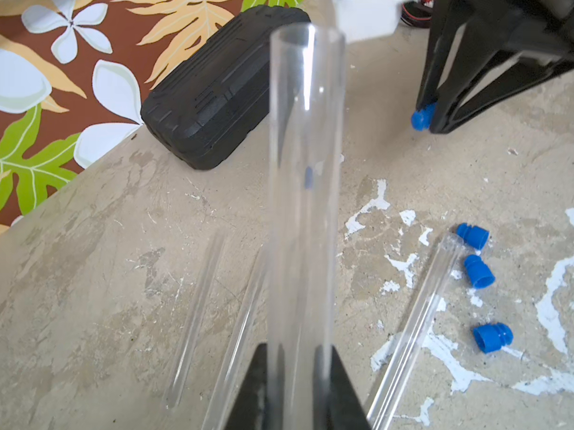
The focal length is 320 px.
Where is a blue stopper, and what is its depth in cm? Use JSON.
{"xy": [493, 336], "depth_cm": 20.8}
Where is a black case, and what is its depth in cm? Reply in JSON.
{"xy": [206, 104], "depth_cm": 37.2}
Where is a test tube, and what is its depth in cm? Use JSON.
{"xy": [449, 250], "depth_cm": 26.0}
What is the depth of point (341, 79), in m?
0.06
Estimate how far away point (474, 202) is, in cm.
27.7
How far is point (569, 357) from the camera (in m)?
0.20
